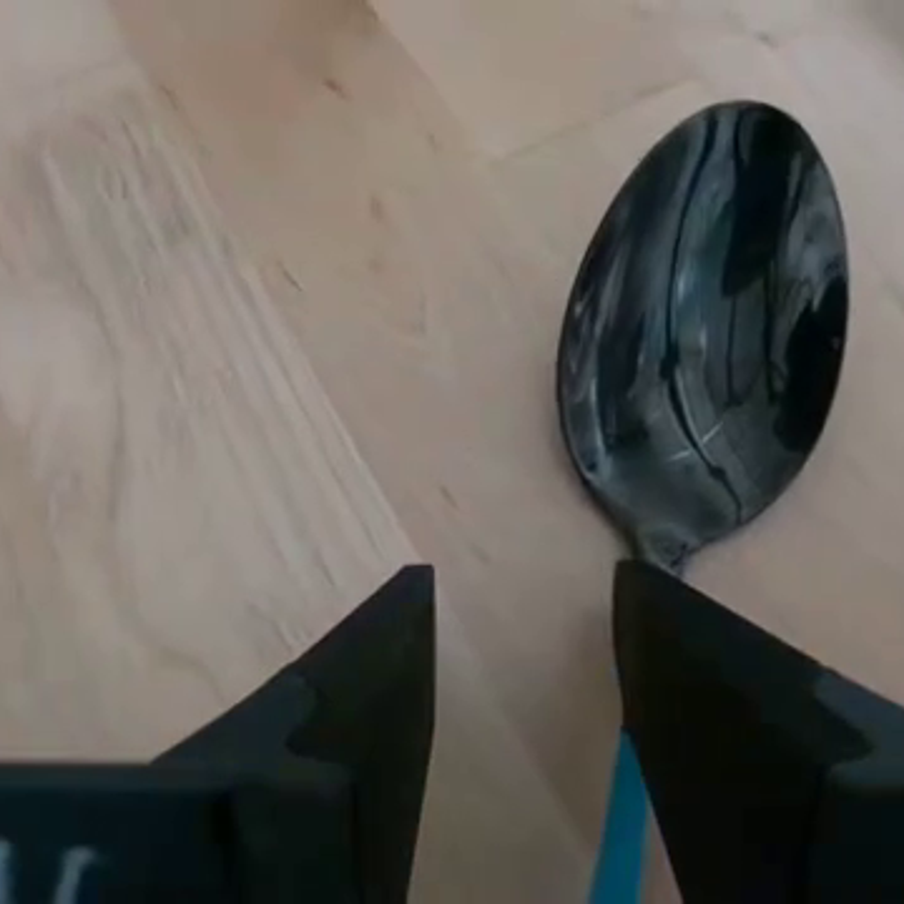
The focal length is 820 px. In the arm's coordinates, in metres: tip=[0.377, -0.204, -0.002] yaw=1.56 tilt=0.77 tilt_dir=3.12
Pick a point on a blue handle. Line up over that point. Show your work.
Blue handle: at (624, 809)
Going straight down, the gripper lands at: (523, 594)
Offset right in the image ≈ 0.010 m
Offset up in the image ≈ -0.027 m
Image right, in the arm's axes = (cos(yaw), sin(yaw)) = (cos(1.56), sin(1.56)) = (0.011, 1.000)
Image up, in the arm's axes = (-sin(yaw), cos(yaw)) = (-1.000, 0.011)
Move = offset right * image right + offset up * image up = 0.010 * (0.011, 1.000) + (-0.027) * (-1.000, 0.011) = (0.027, 0.010) m
New position = tip + move = (0.377, -0.204) + (0.027, 0.010) = (0.404, -0.194) m
Distance to move = sqrt(0.027^2 + 0.010^2) = 0.029 m
Lined up before the move (within 0.02 m)? 0.029 >= 0.02, so no
